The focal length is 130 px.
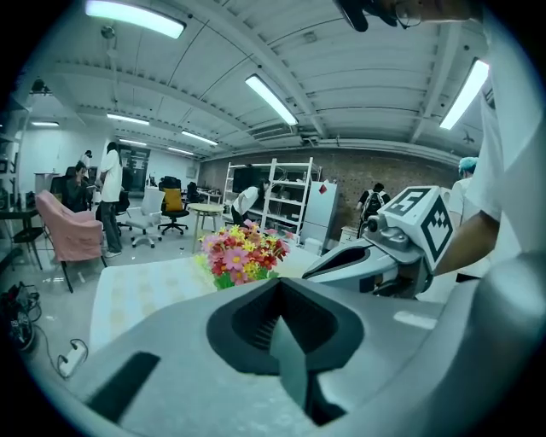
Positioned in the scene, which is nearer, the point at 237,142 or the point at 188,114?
the point at 188,114

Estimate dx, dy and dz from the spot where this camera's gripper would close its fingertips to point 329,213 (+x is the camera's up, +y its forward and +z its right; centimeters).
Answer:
(10.5, 227.5, 99.9)

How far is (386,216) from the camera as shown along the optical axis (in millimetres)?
141

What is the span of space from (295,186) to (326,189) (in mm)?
950

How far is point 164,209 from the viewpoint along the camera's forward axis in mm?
2137

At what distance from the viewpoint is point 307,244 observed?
2.366 meters

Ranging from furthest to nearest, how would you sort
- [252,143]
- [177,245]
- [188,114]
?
[252,143] → [188,114] → [177,245]

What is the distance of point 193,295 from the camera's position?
247mm

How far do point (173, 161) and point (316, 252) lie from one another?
6602 millimetres

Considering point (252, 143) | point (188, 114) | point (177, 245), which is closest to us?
point (177, 245)

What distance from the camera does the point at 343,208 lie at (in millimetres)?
2812

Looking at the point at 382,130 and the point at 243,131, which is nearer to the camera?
the point at 382,130

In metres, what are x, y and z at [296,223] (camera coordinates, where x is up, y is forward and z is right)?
(-0.145, 2.757, 0.412)

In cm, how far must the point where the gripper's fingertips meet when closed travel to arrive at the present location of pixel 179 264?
41.4

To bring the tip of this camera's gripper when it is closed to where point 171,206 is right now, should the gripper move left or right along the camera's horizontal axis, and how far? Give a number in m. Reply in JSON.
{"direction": "left", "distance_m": 2.225}

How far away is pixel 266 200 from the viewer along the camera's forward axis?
318.2 cm

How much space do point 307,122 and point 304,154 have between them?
2.883 feet

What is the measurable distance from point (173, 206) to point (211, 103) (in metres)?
2.452

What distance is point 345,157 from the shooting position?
2.736 meters

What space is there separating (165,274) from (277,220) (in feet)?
10.081

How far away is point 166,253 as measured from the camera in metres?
1.556

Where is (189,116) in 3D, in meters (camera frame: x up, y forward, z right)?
(2.780, 2.643, -2.428)

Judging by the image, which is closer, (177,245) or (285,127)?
(177,245)

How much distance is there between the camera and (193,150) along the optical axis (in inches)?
186.22

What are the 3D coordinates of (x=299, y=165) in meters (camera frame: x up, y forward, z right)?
(1.121, 2.687, 0.491)

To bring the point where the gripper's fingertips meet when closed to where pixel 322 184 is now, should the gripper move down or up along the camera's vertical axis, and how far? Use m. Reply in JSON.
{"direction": "up", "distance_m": 0.687}

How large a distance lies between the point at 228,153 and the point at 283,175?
2.927 meters
